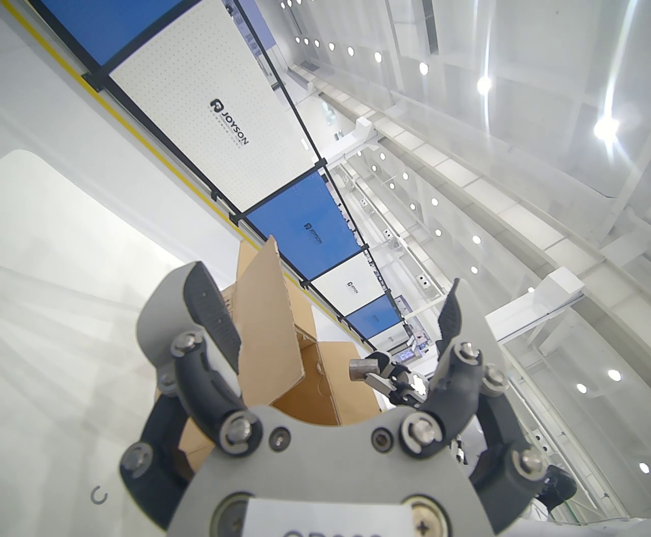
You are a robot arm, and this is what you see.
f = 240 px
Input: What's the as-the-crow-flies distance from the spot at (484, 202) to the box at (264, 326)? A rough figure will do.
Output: 360 in
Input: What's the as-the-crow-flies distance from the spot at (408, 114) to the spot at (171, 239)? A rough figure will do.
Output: 414 in
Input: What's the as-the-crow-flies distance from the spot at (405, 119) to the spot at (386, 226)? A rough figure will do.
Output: 176 in
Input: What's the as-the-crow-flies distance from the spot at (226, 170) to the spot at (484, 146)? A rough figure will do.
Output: 341 in
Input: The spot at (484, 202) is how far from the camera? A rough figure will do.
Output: 300 in
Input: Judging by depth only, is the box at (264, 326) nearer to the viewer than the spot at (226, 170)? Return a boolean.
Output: true
